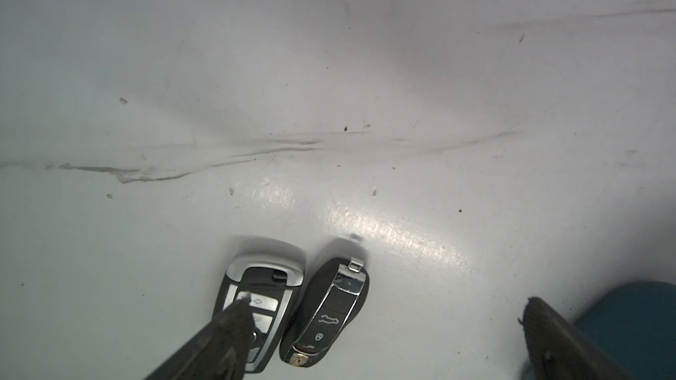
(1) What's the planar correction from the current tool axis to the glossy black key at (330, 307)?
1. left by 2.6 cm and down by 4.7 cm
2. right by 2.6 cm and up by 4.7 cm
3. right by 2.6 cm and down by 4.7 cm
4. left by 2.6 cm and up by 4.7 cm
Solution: 1
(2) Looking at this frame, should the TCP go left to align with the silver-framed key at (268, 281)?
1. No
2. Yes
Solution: 2
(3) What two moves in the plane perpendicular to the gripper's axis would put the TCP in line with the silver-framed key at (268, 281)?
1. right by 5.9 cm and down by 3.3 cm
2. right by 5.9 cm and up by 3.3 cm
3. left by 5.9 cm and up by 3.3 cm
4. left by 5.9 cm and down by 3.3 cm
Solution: 4
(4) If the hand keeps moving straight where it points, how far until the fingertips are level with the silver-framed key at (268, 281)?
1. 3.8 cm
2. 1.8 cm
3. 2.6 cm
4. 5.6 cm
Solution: 1
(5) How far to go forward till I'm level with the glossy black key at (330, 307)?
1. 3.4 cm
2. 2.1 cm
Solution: 1
